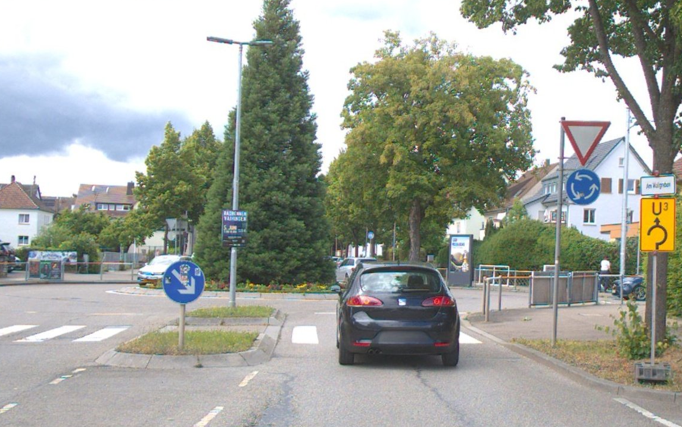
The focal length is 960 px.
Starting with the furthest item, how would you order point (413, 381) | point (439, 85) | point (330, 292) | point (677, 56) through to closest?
point (439, 85) > point (330, 292) > point (677, 56) > point (413, 381)

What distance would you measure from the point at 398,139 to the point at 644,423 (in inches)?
1910

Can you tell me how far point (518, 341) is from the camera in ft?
54.6

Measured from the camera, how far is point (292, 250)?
120 ft

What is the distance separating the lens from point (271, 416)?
930 centimetres

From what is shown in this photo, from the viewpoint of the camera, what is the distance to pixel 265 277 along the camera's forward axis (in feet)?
119

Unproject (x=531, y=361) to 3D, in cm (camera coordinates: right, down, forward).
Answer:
(285, 210, 1421)

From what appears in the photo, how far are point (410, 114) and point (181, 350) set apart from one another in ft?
181

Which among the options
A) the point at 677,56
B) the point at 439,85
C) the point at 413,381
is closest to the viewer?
the point at 413,381

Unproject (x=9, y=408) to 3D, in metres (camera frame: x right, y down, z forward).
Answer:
(-3.22, 1.81, 9.52)

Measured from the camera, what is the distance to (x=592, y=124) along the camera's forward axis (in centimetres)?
1595

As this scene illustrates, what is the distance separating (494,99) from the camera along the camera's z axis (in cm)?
6010

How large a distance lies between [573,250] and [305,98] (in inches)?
682

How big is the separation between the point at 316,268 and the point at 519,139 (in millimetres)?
27279

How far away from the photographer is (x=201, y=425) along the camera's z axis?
8.67 meters

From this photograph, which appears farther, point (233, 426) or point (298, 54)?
point (298, 54)

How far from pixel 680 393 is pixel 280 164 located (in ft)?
92.4

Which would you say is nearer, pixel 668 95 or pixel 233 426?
pixel 233 426

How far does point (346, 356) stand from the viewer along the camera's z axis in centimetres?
1318

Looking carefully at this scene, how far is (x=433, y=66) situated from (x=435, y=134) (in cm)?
1087

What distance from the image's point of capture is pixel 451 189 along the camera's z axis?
56985mm

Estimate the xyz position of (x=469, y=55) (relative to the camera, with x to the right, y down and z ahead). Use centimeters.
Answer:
(816, -951, 6084)

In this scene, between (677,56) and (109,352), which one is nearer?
(677,56)
